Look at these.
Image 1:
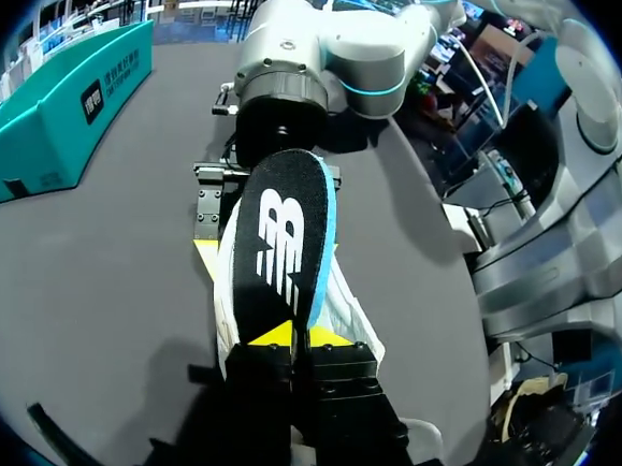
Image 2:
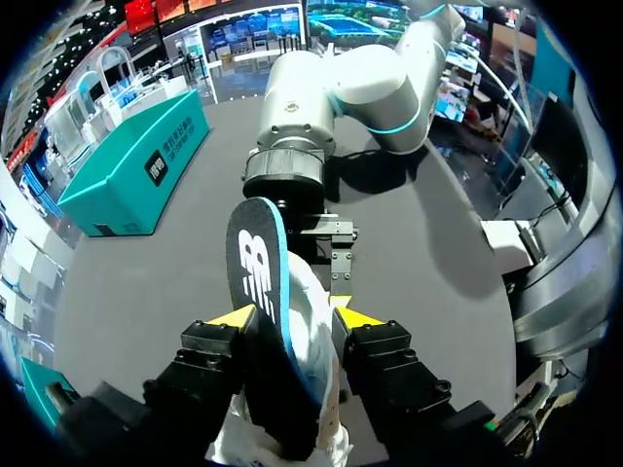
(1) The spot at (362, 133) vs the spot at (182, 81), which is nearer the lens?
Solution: the spot at (362, 133)
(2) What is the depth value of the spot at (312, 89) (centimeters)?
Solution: 21 centimeters
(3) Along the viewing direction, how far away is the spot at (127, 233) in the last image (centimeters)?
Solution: 30 centimeters
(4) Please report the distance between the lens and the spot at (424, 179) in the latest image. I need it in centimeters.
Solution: 35 centimeters
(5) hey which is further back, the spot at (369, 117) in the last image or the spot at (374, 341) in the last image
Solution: the spot at (369, 117) in the last image
